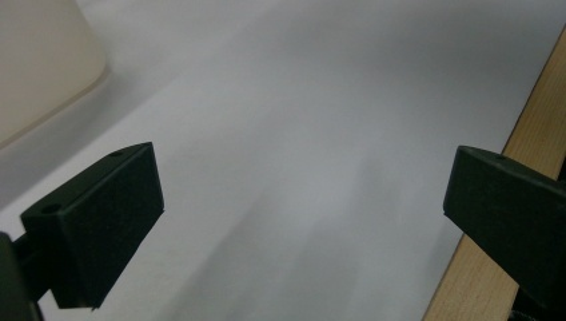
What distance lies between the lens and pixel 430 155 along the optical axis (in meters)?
0.15

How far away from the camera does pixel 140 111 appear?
17.4 cm

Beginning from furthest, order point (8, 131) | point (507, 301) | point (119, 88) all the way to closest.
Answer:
point (119, 88) > point (8, 131) > point (507, 301)

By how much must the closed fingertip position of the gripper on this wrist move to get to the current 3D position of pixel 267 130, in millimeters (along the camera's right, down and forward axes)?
(-19, -19, 53)

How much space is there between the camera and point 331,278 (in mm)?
121

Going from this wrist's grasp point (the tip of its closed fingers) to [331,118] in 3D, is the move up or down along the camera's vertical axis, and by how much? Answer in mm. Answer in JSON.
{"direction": "up", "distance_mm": 26}

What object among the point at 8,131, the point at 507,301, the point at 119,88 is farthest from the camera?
the point at 119,88

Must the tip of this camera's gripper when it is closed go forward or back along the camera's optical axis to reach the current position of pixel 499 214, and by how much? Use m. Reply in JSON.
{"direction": "back", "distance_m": 0.039}

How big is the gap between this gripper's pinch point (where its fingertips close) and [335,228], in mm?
39

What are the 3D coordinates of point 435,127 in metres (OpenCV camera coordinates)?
(0.086, -0.019, 0.163)

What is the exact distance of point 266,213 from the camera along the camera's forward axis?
13.8 centimetres

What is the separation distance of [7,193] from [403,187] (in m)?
0.20

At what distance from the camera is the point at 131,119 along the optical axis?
0.17m

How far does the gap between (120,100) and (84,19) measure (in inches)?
1.87

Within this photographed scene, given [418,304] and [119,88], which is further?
[119,88]

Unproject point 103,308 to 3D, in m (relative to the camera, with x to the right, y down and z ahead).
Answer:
(-0.073, 0.060, 0.117)

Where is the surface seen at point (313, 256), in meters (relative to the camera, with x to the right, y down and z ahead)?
(0.013, 0.042, 0.126)

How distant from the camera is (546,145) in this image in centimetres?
15.5

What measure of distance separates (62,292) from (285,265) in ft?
0.27

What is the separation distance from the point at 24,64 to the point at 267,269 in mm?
156

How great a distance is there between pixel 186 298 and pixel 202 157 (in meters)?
0.07

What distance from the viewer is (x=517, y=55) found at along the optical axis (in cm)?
19.4

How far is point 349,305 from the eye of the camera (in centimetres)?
11.5

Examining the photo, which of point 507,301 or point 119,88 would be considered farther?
point 119,88

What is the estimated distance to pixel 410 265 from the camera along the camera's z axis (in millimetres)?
123

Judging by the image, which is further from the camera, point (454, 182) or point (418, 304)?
point (418, 304)

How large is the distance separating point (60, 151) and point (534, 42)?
312 mm
